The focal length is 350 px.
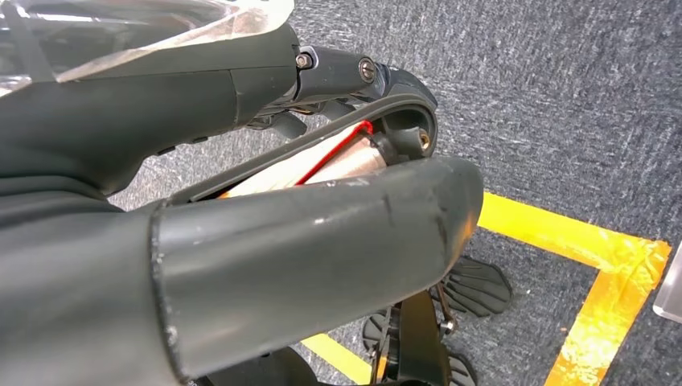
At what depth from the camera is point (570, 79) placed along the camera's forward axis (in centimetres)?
50.5

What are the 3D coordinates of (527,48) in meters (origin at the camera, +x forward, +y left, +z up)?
(0.530, -0.286, 0.218)

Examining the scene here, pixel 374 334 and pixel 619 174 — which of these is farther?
pixel 374 334

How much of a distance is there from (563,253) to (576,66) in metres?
0.280

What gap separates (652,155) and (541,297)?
256mm

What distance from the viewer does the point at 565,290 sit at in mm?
532

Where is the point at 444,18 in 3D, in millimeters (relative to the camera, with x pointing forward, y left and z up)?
(589, -175, 293)

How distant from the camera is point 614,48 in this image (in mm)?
476

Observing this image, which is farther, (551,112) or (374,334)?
(374,334)

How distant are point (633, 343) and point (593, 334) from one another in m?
0.047

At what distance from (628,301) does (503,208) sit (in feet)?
0.690

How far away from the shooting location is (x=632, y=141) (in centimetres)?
47.4

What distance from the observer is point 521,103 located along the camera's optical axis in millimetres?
542

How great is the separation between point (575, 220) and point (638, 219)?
0.244ft

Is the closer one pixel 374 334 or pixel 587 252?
pixel 587 252

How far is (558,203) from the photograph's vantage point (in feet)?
1.733

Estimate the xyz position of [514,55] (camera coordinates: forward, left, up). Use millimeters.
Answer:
(541, -271, 211)

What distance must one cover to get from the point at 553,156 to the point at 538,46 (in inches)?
6.66

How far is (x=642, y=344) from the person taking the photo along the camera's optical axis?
494 mm

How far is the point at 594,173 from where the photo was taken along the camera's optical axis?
0.500m

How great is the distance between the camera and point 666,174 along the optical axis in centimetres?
46.0
